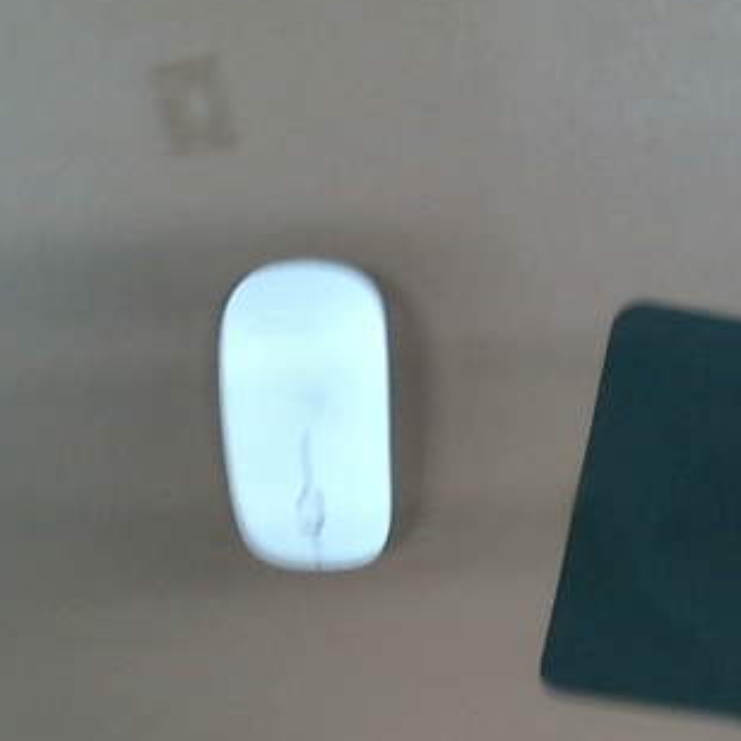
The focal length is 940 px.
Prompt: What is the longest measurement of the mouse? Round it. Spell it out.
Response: Twelve centimetres.

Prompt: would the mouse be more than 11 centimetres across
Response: No.

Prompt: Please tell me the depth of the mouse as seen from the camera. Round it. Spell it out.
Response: Thirty-three centimetres.

